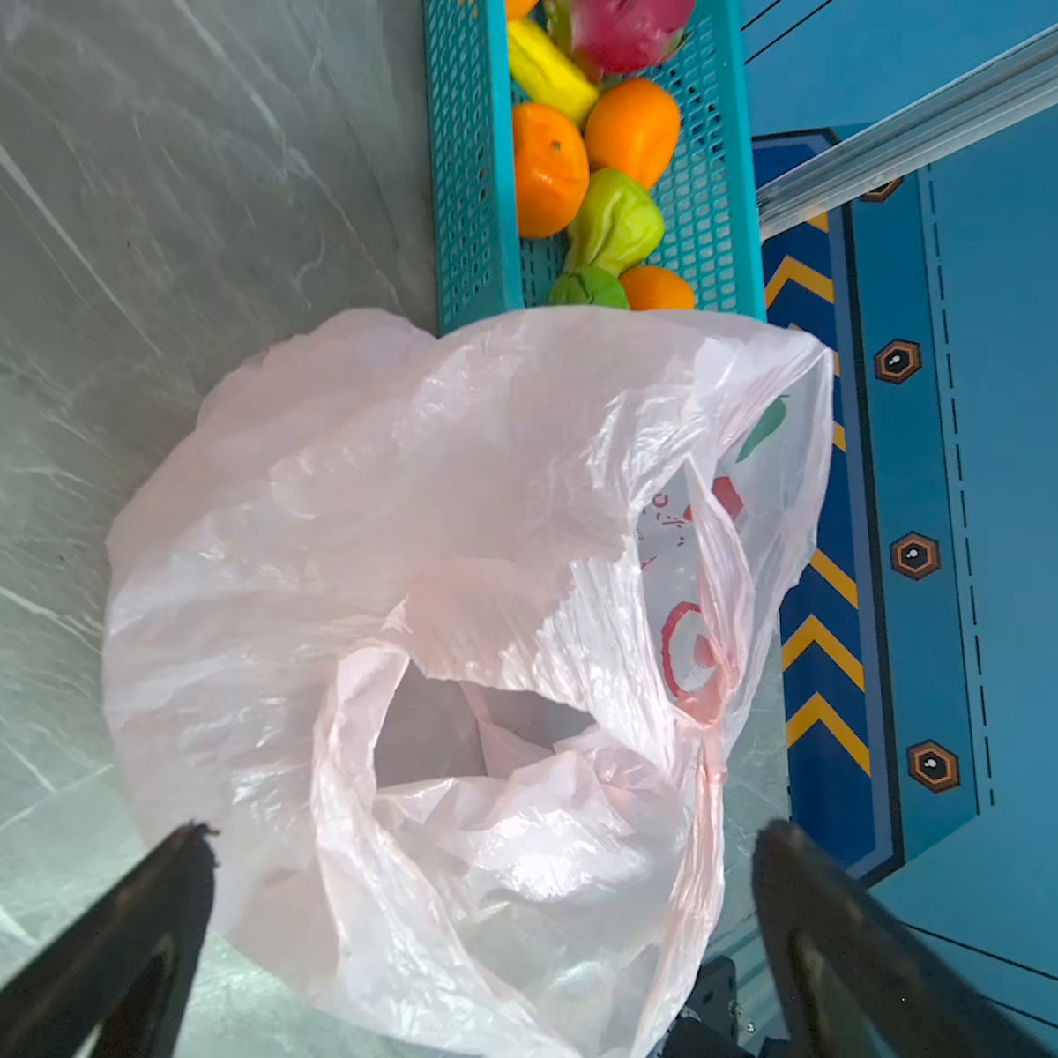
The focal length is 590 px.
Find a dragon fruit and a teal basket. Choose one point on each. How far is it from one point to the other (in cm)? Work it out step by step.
Dragon fruit: pixel (622, 38), depth ~ 40.0 cm
Teal basket: pixel (498, 270), depth ~ 28.6 cm
Difference in the image plane ~ 21.0 cm
Depth difference = 40.0 - 28.6 = 11.4 cm
Distance = sqrt(difference in the image plane**2 + depth difference**2) = sqrt(21.0**2 + 11.4**2) = 23.9 cm
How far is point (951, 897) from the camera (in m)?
0.576
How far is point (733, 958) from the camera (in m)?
0.528
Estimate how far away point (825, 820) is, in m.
0.666
